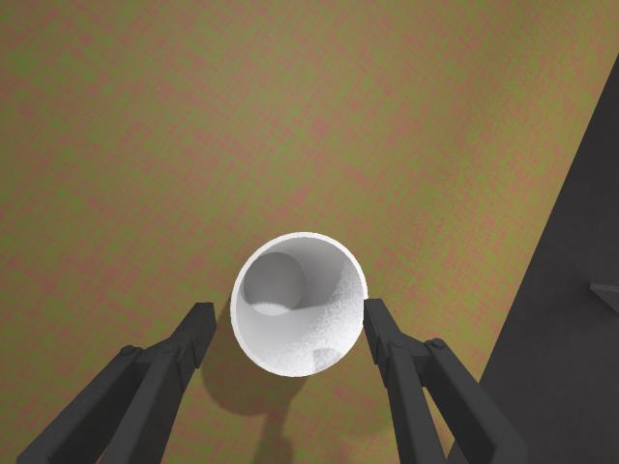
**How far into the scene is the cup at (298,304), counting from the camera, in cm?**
26.5 centimeters

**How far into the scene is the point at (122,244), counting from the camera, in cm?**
22.8 centimeters

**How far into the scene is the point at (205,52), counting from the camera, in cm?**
25.0 centimeters

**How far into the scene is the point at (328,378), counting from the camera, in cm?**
27.8 centimeters

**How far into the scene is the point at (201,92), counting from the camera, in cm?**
24.8 centimeters

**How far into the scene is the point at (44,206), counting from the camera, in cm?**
21.4 centimeters

